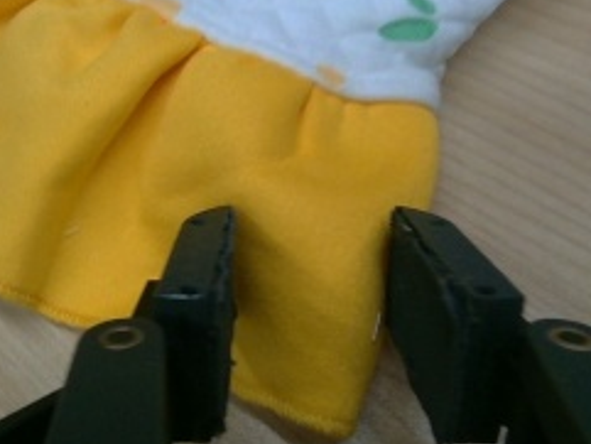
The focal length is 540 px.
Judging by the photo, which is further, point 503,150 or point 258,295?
point 503,150

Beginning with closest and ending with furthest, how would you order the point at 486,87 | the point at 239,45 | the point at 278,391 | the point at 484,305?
the point at 484,305, the point at 278,391, the point at 239,45, the point at 486,87

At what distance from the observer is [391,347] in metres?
0.098

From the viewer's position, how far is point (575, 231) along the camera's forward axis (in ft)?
0.409

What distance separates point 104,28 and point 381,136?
0.069 m

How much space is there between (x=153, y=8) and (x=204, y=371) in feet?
0.302

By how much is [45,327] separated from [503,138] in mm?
115

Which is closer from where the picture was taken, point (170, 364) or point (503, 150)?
point (170, 364)

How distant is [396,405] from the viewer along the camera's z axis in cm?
10.0

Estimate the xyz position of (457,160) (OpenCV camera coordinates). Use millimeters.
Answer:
(40, -15, 133)

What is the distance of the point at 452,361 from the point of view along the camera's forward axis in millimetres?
73

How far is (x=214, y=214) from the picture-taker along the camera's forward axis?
0.093m

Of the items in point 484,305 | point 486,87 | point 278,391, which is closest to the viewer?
point 484,305

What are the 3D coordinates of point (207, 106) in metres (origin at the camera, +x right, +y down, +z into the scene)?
(-0.017, -0.023, 0.104)

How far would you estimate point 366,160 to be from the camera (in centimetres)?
10.7

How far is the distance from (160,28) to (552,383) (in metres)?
0.104

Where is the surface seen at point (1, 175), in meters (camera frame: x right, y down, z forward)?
(-0.061, -0.010, 0.106)

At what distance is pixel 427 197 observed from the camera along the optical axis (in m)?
0.107

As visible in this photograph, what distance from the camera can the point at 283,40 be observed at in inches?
4.83

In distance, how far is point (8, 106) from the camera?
0.369 feet

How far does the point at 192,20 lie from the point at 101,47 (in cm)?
2.2

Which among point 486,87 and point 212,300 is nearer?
point 212,300

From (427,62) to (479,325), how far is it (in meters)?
0.077
